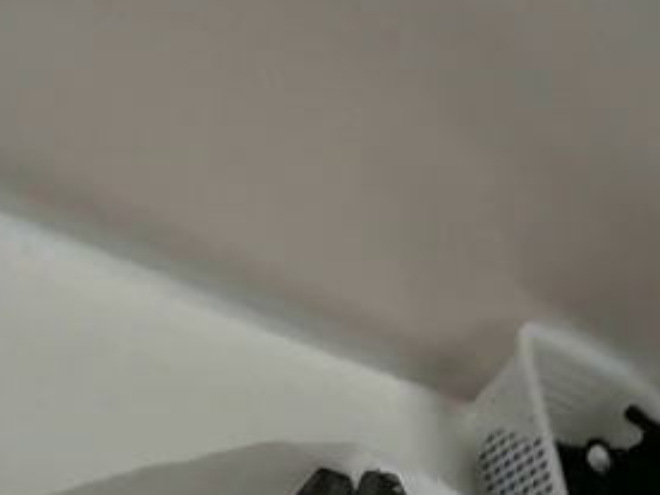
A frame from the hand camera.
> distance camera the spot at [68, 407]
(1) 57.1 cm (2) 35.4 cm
1
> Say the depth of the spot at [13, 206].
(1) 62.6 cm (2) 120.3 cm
1
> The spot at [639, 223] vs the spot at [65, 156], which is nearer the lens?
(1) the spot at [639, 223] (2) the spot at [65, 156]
2
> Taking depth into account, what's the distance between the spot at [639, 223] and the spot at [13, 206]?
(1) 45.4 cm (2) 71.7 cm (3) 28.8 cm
1
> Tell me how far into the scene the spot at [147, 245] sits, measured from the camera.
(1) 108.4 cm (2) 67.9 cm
2
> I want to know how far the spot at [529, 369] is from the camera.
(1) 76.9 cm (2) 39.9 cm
1
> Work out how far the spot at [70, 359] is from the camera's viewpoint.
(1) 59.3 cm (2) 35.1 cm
1
